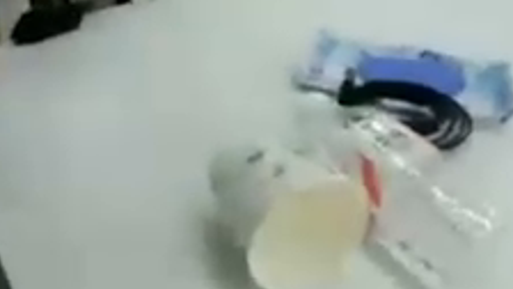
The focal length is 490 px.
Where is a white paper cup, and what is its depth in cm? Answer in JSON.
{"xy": [298, 216], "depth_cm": 23.4}
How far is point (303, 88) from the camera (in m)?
0.446
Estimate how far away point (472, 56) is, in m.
0.502
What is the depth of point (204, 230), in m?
0.302
